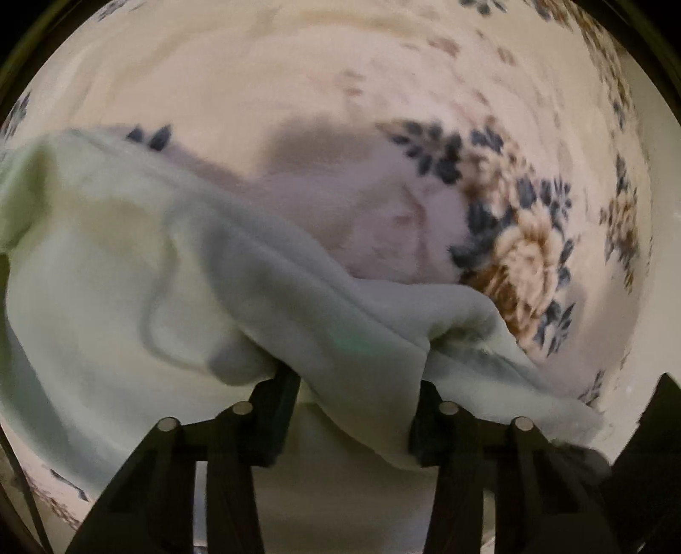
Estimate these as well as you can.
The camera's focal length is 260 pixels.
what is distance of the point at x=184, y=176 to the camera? About 9.6 cm from the camera.
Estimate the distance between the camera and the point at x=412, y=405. Roughly 8.8 cm.
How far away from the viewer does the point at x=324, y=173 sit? It's roughly 12.1 cm from the lens.
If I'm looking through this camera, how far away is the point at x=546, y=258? It's 16.0 cm away.
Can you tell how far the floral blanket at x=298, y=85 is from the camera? The floral blanket at x=298, y=85 sits about 10.9 cm away.
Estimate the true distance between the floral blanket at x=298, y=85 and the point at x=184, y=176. Approximately 7.7 cm.
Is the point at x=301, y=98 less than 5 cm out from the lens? No.
